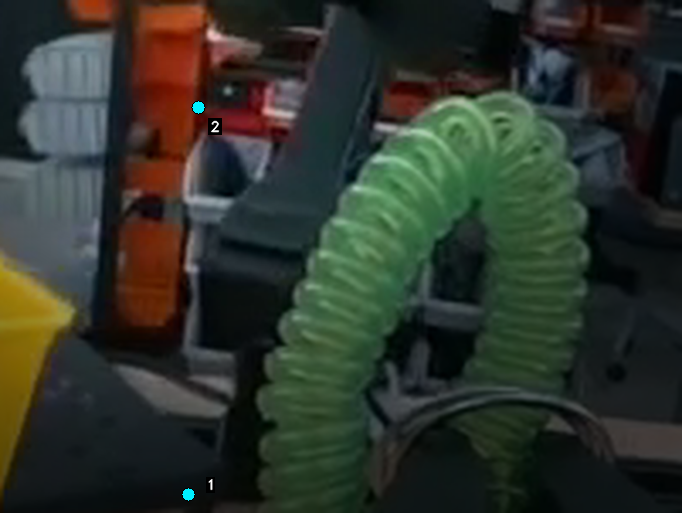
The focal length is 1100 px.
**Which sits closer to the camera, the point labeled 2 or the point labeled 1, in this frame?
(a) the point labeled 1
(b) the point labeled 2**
a

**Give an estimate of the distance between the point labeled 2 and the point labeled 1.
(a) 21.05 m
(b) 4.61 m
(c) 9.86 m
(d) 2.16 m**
d

